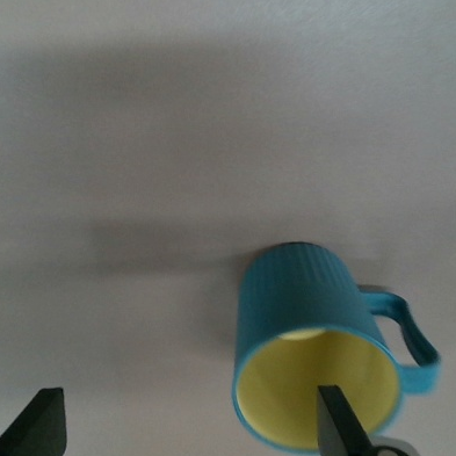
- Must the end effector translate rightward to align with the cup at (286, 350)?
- Yes.
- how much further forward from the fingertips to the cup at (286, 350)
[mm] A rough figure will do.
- 127 mm.
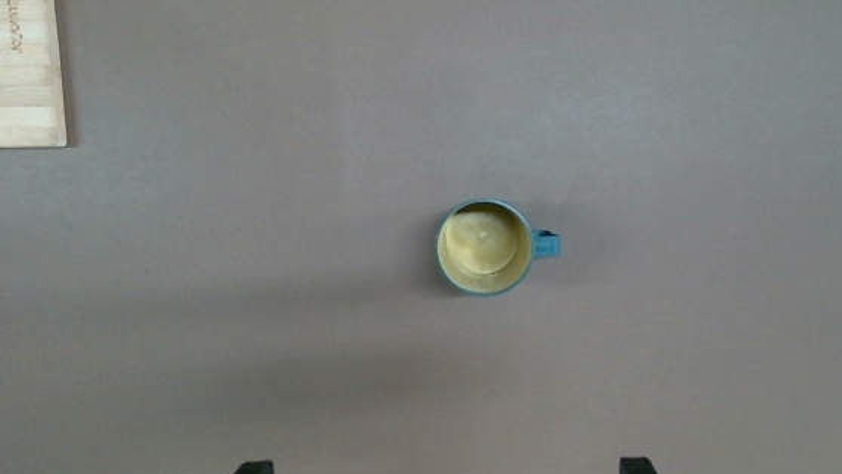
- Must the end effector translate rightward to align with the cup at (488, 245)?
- Yes.
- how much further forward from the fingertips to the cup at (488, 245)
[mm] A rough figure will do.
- 412 mm.
